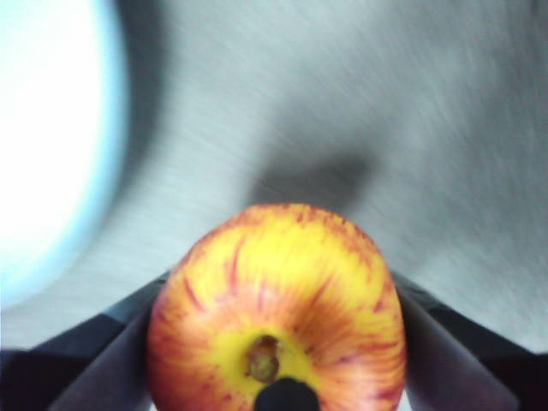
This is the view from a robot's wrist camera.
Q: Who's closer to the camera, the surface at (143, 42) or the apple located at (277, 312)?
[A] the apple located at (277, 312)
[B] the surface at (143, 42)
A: A
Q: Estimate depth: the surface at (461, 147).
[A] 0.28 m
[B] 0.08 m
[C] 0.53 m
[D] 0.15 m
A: D
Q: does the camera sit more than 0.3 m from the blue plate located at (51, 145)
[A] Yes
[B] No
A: B
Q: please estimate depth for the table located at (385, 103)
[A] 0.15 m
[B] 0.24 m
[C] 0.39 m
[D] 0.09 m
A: A
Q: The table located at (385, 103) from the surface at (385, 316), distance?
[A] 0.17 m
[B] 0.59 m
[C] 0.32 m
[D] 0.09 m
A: D
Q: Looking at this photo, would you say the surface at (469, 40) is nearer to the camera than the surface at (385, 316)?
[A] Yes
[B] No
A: B
